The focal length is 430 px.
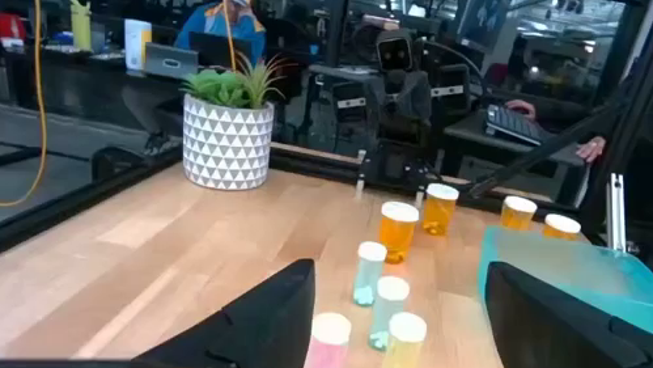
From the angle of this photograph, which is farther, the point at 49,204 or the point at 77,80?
the point at 77,80

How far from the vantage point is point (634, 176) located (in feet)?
3.397

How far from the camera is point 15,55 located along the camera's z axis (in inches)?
83.89

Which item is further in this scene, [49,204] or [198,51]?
[198,51]

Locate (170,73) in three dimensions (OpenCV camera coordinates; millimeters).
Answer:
(-685, -485, 1978)

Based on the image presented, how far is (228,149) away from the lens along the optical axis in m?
0.651

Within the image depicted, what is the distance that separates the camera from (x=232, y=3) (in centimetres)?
232.2

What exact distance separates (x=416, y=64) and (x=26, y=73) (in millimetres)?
3617

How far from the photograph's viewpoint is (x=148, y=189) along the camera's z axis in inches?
24.65

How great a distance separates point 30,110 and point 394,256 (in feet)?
12.168

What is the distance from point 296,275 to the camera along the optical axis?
95 millimetres

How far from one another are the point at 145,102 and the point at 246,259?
1.847m

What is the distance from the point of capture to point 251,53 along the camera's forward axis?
225.2 centimetres

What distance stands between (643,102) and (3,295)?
0.881m

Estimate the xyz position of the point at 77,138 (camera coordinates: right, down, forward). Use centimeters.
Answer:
(-176.0, -31.9, 319.4)

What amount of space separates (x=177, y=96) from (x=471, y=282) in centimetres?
180.1

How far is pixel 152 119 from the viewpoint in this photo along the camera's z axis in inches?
84.34

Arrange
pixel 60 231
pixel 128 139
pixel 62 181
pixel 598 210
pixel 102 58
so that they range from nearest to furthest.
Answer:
pixel 60 231, pixel 598 210, pixel 102 58, pixel 62 181, pixel 128 139

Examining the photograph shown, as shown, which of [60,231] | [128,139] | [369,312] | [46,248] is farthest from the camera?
[128,139]

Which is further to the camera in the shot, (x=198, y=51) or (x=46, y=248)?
(x=198, y=51)

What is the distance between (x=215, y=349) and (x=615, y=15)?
3.596 metres

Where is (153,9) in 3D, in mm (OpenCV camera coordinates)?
(-1154, -1168, 3029)

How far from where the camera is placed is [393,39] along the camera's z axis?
1.890 feet
